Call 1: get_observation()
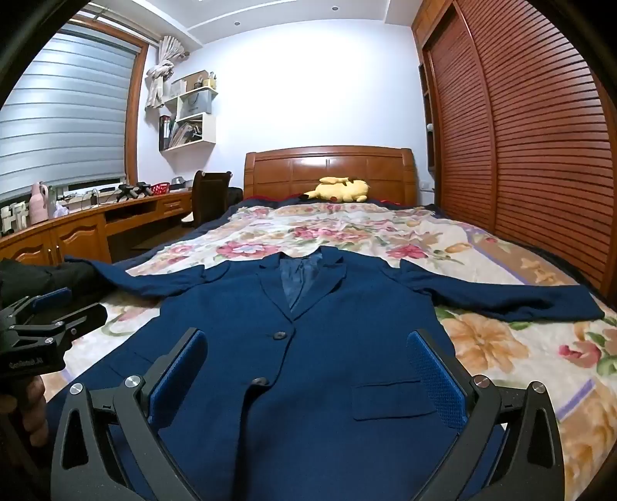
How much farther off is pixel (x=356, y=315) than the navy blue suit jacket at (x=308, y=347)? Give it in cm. About 6.0cm.
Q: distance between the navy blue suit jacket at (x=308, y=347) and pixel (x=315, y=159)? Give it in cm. About 174.6cm.
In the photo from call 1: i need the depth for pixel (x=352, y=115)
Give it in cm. About 167.6cm.
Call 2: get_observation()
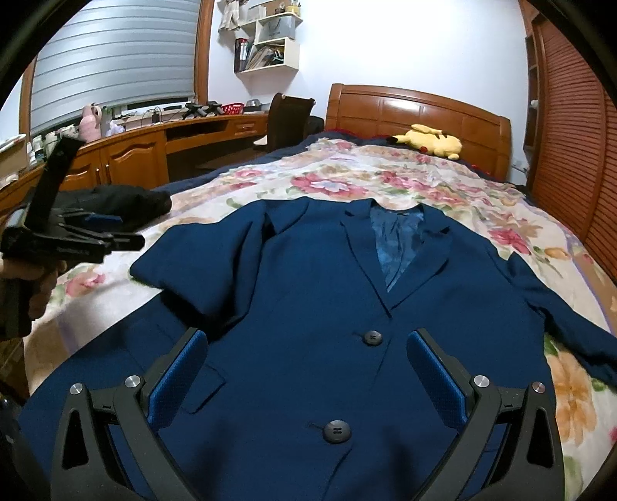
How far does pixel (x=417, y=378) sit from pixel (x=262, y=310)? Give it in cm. About 15.6cm.
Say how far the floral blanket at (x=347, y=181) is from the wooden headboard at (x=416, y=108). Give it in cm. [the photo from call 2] About 120.0cm.
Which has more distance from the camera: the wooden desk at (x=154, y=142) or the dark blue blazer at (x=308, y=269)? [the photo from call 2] The wooden desk.
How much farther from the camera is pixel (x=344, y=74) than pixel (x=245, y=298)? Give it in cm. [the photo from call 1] About 114.4cm.
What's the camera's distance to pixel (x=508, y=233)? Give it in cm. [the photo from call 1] About 68.1cm.
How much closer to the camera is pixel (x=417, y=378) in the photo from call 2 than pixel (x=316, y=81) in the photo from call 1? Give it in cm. 145.7cm.
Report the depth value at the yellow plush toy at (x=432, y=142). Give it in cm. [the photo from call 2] About 116.9cm.
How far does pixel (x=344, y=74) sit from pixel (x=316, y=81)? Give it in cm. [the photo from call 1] About 25.7cm.
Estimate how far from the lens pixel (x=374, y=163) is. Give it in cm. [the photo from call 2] About 102.0cm.
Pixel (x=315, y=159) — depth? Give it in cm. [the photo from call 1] About 176.5cm.
